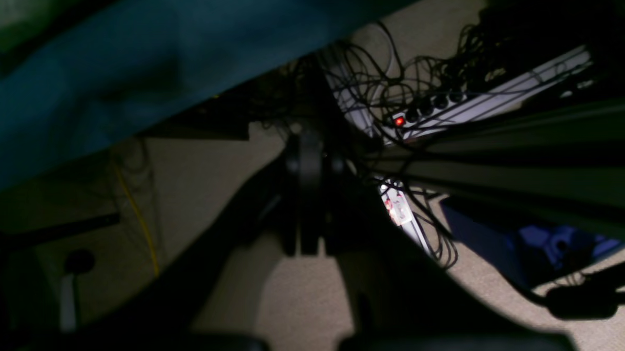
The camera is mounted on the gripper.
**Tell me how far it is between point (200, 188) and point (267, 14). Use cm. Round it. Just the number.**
81

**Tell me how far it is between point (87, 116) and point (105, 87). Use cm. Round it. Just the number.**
2

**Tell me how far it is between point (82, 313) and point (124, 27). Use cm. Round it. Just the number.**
115

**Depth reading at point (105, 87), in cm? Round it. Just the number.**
12

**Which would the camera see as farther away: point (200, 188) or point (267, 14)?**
point (200, 188)

